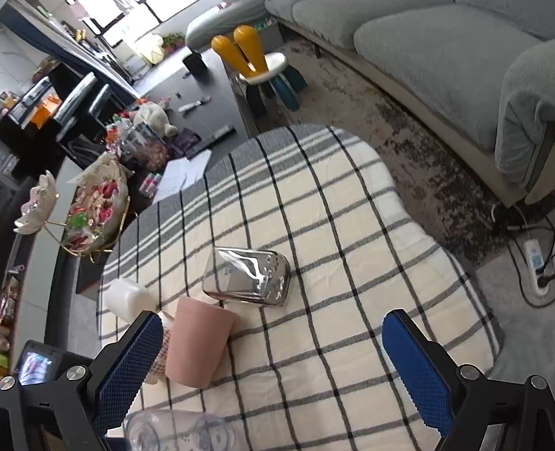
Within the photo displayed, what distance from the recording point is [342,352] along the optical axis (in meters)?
0.278

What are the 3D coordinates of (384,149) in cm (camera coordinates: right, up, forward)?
(40.5, 28.9, 99.7)

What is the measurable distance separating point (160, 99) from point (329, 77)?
90.2cm

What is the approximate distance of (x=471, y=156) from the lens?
0.616 meters

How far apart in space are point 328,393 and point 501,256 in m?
0.704

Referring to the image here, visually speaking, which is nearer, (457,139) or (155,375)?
(155,375)

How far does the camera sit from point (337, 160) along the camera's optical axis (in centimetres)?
41.2

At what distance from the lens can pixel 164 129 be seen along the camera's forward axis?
87.6 centimetres

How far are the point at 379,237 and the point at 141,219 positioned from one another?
1.558ft

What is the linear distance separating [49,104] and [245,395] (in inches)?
102.22

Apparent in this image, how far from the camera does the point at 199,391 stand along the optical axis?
1.033 ft

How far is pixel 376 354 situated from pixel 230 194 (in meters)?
0.334

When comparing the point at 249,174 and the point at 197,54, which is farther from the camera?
the point at 197,54

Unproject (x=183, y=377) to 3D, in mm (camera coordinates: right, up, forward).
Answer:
(-107, -175, 279)

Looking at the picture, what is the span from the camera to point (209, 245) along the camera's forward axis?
17.07 inches

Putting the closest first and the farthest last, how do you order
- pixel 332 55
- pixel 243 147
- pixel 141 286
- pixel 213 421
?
pixel 213 421 < pixel 141 286 < pixel 243 147 < pixel 332 55

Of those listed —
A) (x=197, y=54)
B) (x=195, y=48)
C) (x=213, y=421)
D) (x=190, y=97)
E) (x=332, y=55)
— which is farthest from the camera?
(x=195, y=48)

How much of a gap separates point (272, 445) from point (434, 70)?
0.821m

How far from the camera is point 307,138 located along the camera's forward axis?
1.517 ft

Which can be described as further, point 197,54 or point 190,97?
point 197,54

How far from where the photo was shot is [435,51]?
57.2 cm

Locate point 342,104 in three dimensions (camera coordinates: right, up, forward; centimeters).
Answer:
(30.9, 57.8, 123.5)

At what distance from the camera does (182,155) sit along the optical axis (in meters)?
0.779
